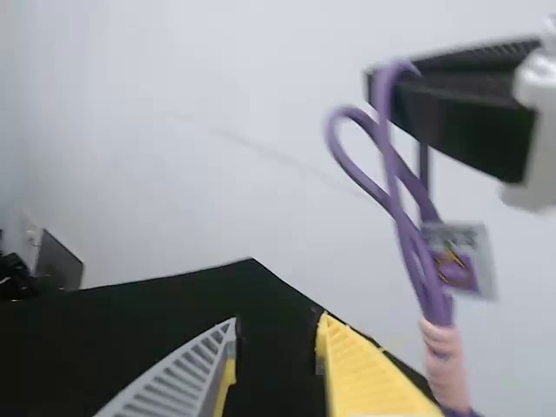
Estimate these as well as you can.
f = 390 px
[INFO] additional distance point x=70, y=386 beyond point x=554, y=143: 0.25m
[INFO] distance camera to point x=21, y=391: 0.35m
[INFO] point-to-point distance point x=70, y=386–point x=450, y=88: 0.39m
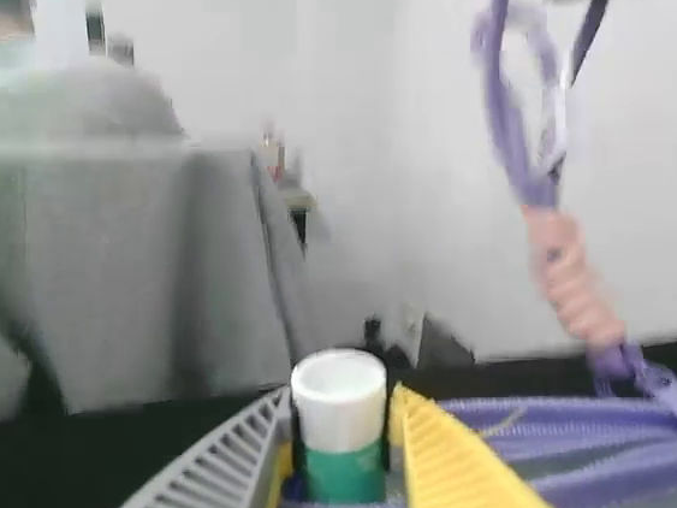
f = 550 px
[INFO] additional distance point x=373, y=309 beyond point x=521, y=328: 0.79m
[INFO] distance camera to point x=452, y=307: 1.60m
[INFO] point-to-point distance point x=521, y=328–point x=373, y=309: 0.84m
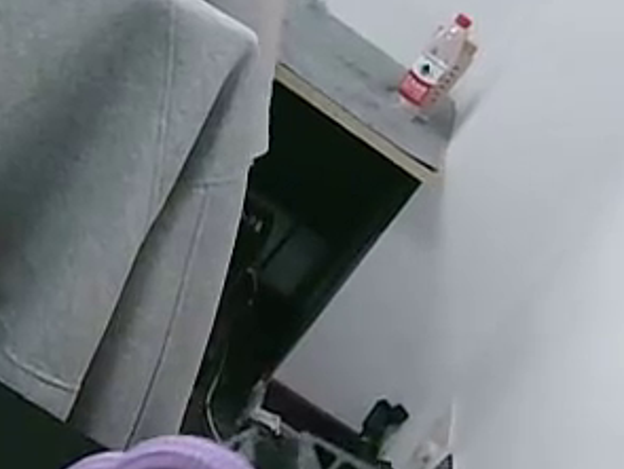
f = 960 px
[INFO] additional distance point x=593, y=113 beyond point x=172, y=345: 0.96m
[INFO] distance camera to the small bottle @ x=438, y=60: 1.95m
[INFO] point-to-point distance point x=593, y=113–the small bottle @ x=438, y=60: 0.35m
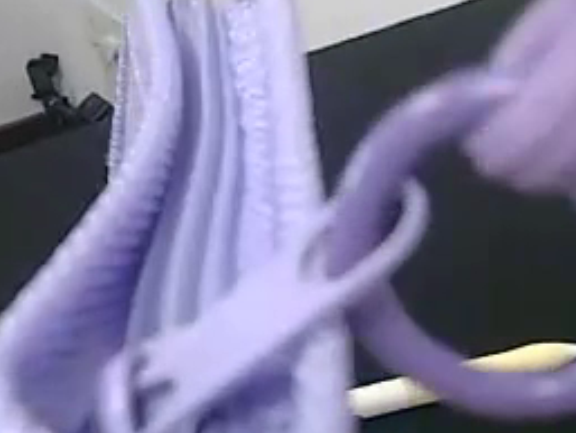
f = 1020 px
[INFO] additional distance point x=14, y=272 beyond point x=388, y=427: 0.08m
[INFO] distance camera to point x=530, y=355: 0.37m
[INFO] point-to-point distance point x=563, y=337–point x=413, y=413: 0.07m
